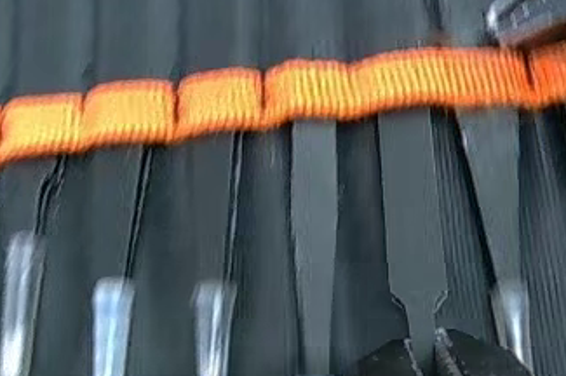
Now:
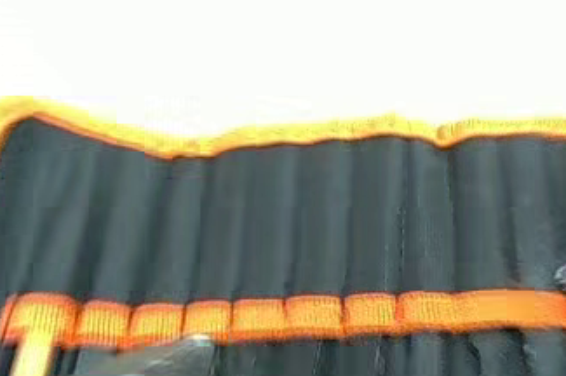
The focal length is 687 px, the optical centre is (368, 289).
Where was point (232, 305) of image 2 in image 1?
[1, 110]
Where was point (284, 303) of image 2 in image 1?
[84, 99]
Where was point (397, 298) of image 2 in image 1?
[263, 75]
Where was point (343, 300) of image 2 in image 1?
[177, 85]
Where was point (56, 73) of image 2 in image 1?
out of view
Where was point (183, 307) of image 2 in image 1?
out of view
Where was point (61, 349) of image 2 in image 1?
out of view
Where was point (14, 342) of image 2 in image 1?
out of view
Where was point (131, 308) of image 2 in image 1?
out of view
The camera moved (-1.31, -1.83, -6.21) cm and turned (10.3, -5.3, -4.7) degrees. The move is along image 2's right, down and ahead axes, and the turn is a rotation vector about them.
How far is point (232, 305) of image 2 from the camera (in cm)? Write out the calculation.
Match in image 1: (1, 110)
Lens distortion: too large to triangulate
Depth ≈ 19.1 cm
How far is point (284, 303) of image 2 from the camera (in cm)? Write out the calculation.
Match in image 1: (84, 99)
Lens distortion: small
With the camera's turn undone = (84, 99) rotated by (-10.3, 5.3, 4.7) degrees = (175, 212)
Shift in x = 175 - 284 = -109 px
Pixels from centre = 175 - 368 = -193 px
Depth = (focal length · move right - pixels from centre · move ahead) / shift = (687 · (-1.31) - (-193) · (-6.21)) / (-109) = (-899.97 - 1198.53) / (-109) = -2098.5 / (-109) = 19.3 cm
